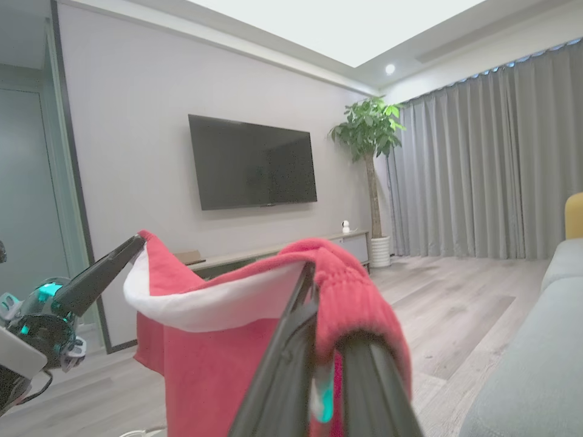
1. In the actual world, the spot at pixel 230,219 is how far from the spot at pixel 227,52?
Approx. 4.6 ft
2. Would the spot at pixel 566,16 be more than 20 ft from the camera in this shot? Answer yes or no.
No
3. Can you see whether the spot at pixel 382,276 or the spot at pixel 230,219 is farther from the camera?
The spot at pixel 382,276
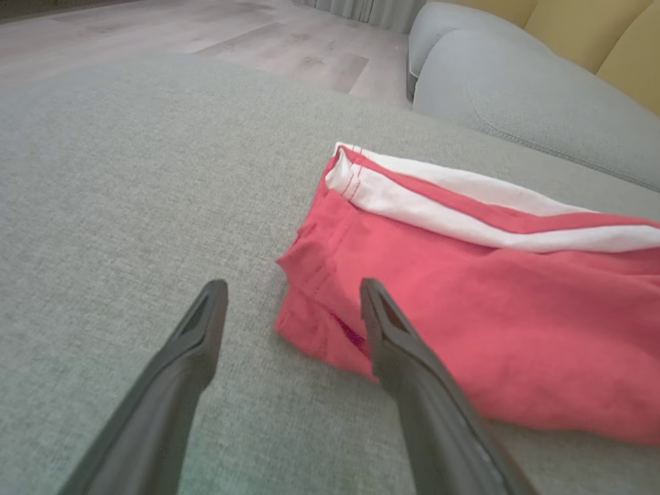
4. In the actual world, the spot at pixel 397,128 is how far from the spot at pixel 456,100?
Approx. 1.5 ft
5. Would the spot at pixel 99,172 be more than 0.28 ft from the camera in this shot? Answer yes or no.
Yes
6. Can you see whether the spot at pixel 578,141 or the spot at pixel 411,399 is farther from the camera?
The spot at pixel 578,141
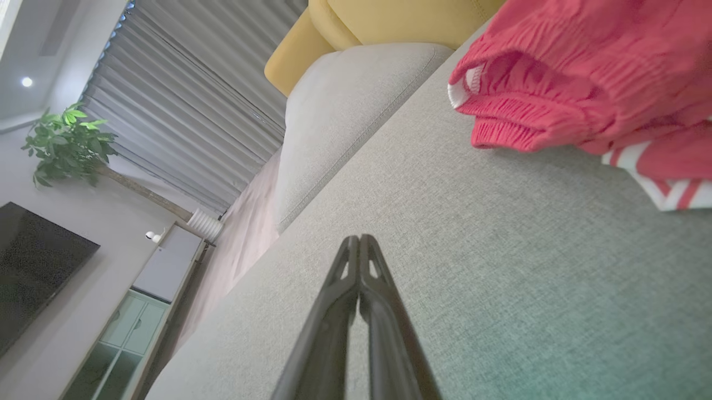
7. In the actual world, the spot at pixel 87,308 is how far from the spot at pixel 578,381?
Approx. 9.7 ft
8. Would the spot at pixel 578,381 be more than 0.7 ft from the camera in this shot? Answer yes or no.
No
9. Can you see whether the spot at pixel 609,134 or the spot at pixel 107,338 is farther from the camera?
The spot at pixel 107,338
